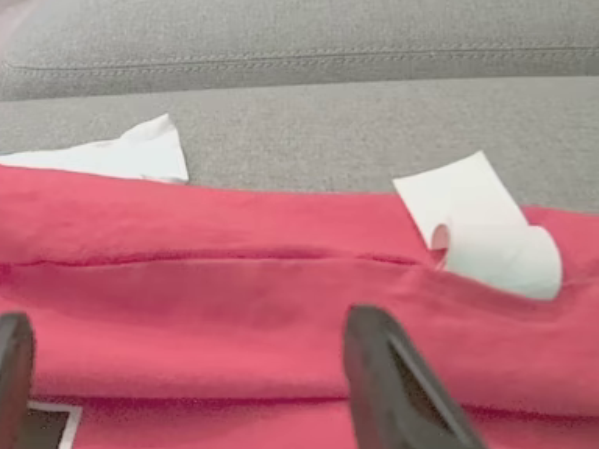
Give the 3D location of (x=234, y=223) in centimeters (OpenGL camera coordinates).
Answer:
(-1.6, 0.0, -18.8)

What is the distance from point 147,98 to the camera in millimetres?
397

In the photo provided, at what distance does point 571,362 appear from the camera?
0.16 meters

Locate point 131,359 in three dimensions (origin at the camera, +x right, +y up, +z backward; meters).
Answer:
(-0.037, -0.030, -0.166)

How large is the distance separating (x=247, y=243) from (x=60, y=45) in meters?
0.47

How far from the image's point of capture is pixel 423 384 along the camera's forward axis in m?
0.09

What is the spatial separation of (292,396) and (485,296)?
0.05 m

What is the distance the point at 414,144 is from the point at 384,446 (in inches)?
9.94

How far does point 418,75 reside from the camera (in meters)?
0.57

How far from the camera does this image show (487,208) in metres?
0.19

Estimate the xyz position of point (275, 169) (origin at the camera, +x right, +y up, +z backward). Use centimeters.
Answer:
(-1.0, 2.2, -30.6)

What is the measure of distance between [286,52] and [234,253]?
410mm

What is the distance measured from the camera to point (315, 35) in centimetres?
57.2

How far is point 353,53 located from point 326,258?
1.344 ft

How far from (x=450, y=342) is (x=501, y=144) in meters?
0.18

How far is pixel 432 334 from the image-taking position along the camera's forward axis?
16.2cm

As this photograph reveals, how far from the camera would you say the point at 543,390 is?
15.7cm

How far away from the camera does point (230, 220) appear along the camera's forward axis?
0.621ft
